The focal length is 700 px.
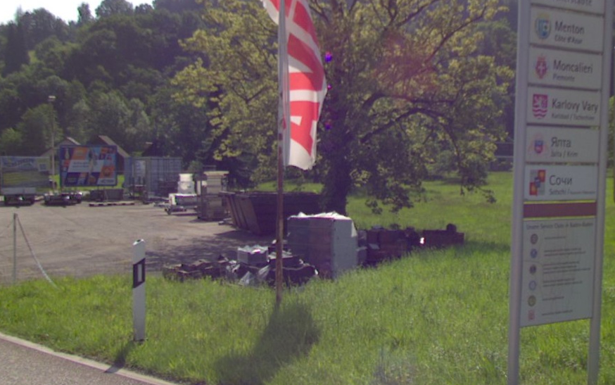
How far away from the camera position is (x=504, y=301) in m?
8.66

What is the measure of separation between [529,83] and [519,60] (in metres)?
0.19

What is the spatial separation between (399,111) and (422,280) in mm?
13388

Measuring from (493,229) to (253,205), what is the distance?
10.6 metres

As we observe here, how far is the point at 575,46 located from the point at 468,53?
1863 cm

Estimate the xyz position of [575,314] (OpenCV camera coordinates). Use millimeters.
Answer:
(2968, 1307, 7697)

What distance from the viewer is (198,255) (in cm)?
1900

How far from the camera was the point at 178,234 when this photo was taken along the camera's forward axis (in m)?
25.7

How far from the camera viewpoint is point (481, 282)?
9972 millimetres

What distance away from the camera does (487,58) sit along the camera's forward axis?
2335 cm

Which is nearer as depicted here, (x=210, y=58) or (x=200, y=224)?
(x=210, y=58)

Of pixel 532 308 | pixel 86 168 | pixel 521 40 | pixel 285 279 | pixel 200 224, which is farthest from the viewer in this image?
pixel 86 168

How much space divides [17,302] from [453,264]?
715cm

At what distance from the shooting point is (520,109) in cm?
477

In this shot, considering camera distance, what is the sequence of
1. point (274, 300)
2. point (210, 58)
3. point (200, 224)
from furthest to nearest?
point (200, 224), point (210, 58), point (274, 300)

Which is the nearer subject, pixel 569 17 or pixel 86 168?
pixel 569 17

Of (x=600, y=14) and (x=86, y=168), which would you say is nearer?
(x=600, y=14)

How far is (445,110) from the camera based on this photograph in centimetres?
2270

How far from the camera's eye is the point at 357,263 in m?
12.8

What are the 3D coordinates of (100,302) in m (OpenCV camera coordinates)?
(-2.96, 1.53, 10.11)

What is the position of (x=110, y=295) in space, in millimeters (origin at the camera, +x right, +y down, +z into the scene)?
(-3034, 1546, 10926)

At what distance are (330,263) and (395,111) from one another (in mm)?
12609

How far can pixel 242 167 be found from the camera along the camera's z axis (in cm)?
4616
